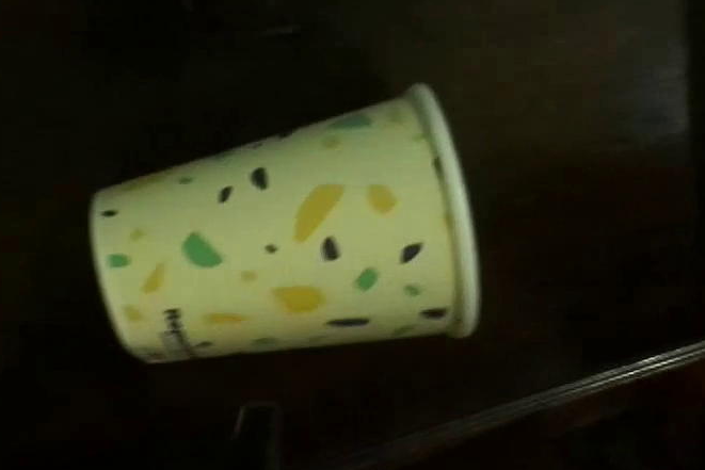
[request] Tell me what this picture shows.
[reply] A pale cup with a colourful speckled pattern lies on its side against a dark surface, with a thin shiny strip or edge at the lower right.
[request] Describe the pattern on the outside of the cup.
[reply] The cup is pale with scattered irregular patches in green, yellow and dark colours.
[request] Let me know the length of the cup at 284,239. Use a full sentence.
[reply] Judging from the image, the cup at 284,239 is about 110 mm long.
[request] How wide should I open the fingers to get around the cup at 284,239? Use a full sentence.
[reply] The estimated width of the cup at 284,239 is 64 mm.
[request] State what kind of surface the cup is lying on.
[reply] The cup is lying on a dark surface.
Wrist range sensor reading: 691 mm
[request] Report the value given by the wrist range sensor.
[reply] 691 mm
